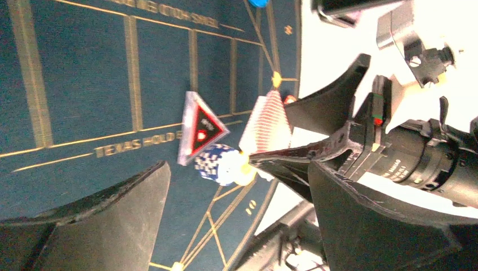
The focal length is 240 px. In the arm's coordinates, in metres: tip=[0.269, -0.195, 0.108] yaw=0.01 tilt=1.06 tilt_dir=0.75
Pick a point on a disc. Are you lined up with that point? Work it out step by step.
Disc: at (217, 164)
Spot straight below the gripper: (145, 139)
Offset right in the image ≈ 0.058 m
Offset up in the image ≈ -0.033 m
Image right, in the arm's axes = (cos(yaw), sin(yaw)) = (cos(0.01), sin(0.01)) = (1.000, 0.010)
Image up, in the arm's axes = (-sin(yaw), cos(yaw)) = (-0.010, 1.000)
Move = offset right * image right + offset up * image up = 0.058 * (1.000, 0.010) + (-0.033) * (-0.010, 1.000) = (0.058, -0.032) m
New position = tip + move = (0.269, -0.195) + (0.058, -0.032) = (0.327, -0.227) m
Distance to move = sqrt(0.058^2 + (-0.032)^2) = 0.066 m
Lined up (within 0.02 m)? 0.066 >= 0.02, so no
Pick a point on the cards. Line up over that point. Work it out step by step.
Cards: at (266, 121)
Spot straight below the gripper: (145, 139)
Offset right in the image ≈ 0.101 m
Offset up in the image ≈ 0.007 m
Image right, in the arm's axes = (cos(yaw), sin(yaw)) = (cos(0.01), sin(0.01)) = (1.000, 0.010)
Image up, in the arm's axes = (-sin(yaw), cos(yaw)) = (-0.010, 1.000)
Move = offset right * image right + offset up * image up = 0.101 * (1.000, 0.010) + 0.007 * (-0.010, 1.000) = (0.101, 0.008) m
New position = tip + move = (0.269, -0.195) + (0.101, 0.008) = (0.370, -0.187) m
Distance to move = sqrt(0.101^2 + 0.008^2) = 0.101 m
Lined up before the move (within 0.02 m)? 0.101 >= 0.02, so no
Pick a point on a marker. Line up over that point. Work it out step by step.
Marker: at (198, 127)
Spot straight below the gripper: (145, 139)
Offset right in the image ≈ 0.054 m
Offset up in the image ≈ 0.002 m
Image right, in the arm's axes = (cos(yaw), sin(yaw)) = (cos(0.01), sin(0.01)) = (1.000, 0.010)
Image up, in the arm's axes = (-sin(yaw), cos(yaw)) = (-0.010, 1.000)
Move = offset right * image right + offset up * image up = 0.054 * (1.000, 0.010) + 0.002 * (-0.010, 1.000) = (0.054, 0.003) m
New position = tip + move = (0.269, -0.195) + (0.054, 0.003) = (0.323, -0.192) m
Distance to move = sqrt(0.054^2 + 0.003^2) = 0.054 m
Lined up before the move (within 0.02 m)? 0.054 >= 0.02, so no
